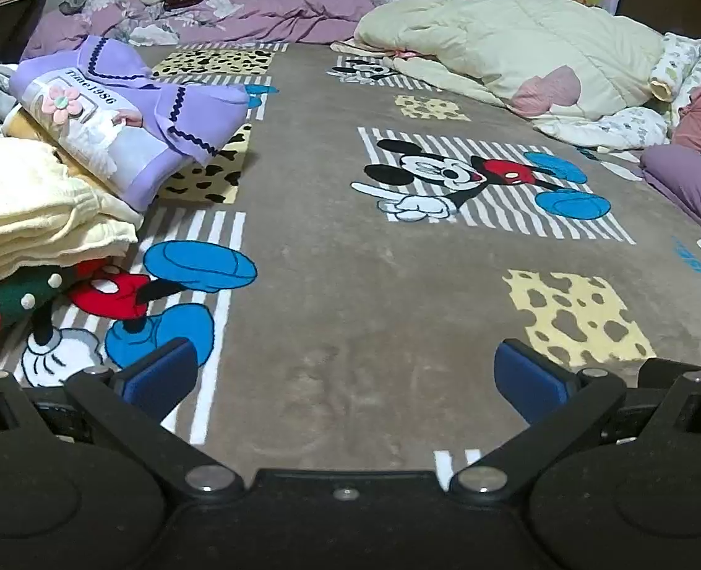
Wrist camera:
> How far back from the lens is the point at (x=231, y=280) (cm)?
about 41.3 centimeters
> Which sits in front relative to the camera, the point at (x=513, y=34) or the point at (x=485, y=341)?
the point at (x=485, y=341)
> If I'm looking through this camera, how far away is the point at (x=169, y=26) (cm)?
about 117.3 centimeters
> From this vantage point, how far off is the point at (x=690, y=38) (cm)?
about 89.0 centimeters
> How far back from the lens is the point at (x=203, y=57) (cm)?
about 105.8 centimeters
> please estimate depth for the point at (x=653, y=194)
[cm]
about 66.4 centimeters
